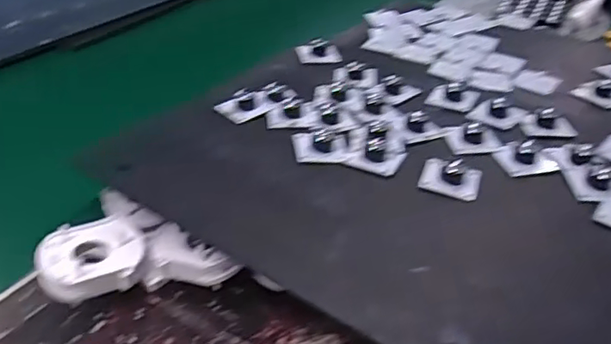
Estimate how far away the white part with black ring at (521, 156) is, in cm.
49.0
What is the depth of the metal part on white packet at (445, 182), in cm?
46.1
